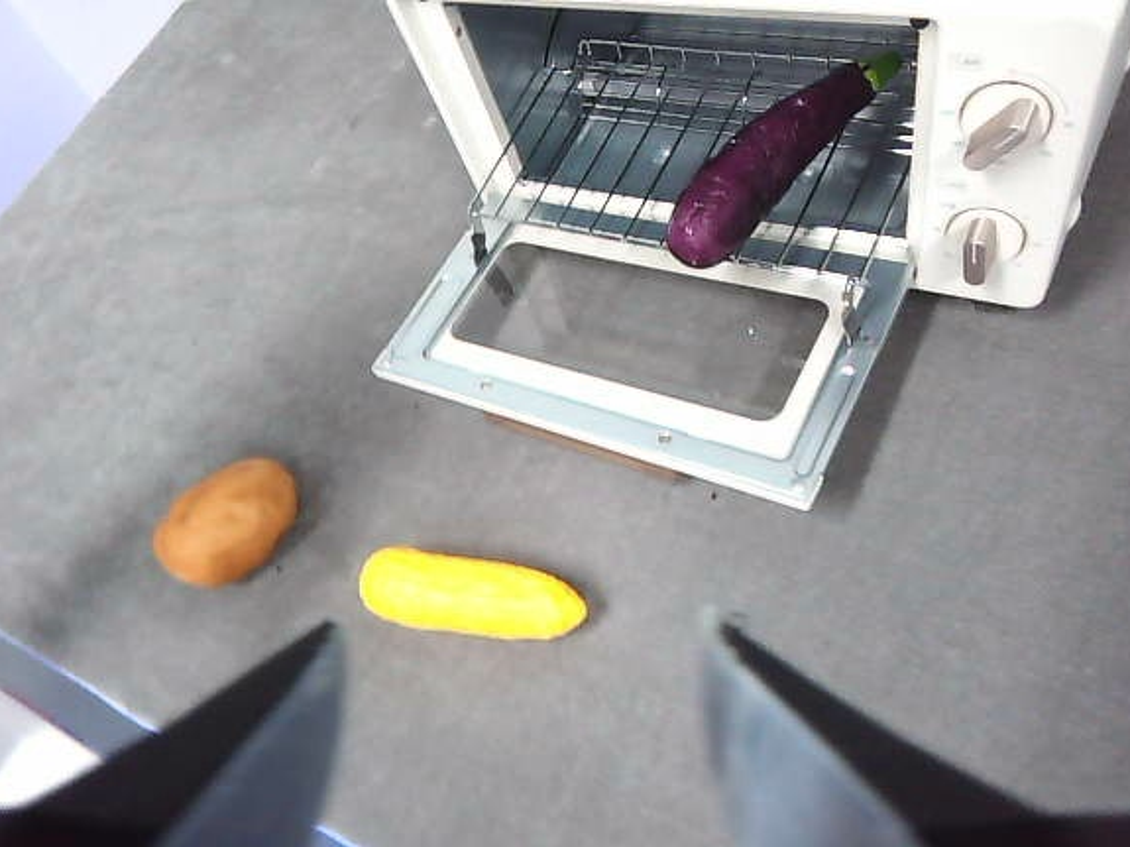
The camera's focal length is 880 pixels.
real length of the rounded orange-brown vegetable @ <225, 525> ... 9.1 centimeters
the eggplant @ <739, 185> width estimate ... 3.9 centimeters
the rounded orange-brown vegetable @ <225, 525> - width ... 6.5 centimeters
